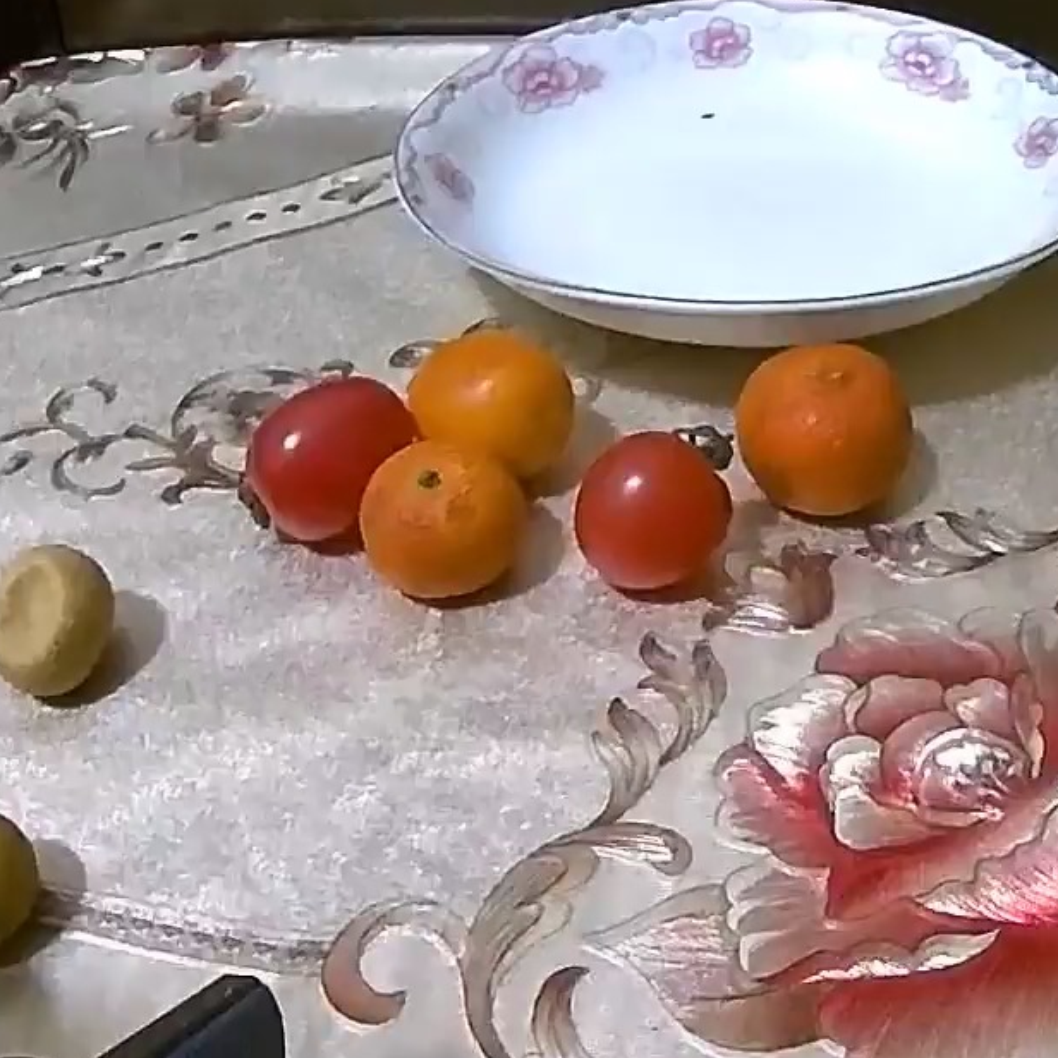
Is the dark tomato at column 328, row 437 too broad to fit between fingers with a 0.08 m opening?
A: Yes
B: No
B
The dark tomato at column 328, row 437 is where the plate at column 739, row 174 has to end up. Which way does it move, left or right?
A: left
B: right
A
If someone slid the dark tomato at column 328, row 437 over to the plate at column 739, row 174, would it travel up or down in the frame?
A: up
B: down
A
